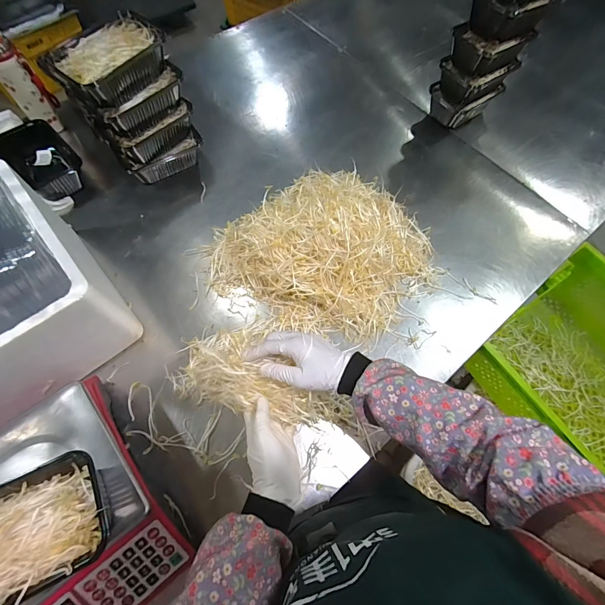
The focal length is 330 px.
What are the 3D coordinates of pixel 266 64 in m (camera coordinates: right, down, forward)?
(-0.109, -0.712, 1.000)

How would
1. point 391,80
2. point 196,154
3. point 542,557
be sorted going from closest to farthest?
1. point 542,557
2. point 196,154
3. point 391,80

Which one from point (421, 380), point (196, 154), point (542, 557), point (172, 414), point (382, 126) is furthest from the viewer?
point (382, 126)

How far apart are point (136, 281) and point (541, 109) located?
1.11m

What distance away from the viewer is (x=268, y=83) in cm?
94.4

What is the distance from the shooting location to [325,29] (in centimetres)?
102.4

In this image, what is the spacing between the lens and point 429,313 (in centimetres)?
66.8

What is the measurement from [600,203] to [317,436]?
86.5cm

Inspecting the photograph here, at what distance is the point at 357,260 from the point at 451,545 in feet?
1.54

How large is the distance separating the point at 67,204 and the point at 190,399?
530 mm

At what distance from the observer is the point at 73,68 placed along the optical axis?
1.798 ft

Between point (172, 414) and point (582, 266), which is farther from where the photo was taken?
point (582, 266)

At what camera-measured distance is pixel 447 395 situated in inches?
15.32

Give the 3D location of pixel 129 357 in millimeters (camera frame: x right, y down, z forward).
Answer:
(-317, 101, 614)

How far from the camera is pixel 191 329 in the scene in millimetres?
640

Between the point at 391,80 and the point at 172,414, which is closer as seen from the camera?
the point at 172,414

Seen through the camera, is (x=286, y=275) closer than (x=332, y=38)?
Yes

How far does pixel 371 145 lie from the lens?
0.86 metres

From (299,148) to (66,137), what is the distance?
0.59 meters

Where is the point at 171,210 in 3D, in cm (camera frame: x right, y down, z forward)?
(-29.3, -20.7, 75.0)

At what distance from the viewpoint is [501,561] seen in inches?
9.65

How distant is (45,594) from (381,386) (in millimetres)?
487

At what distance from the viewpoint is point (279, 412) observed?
466 mm
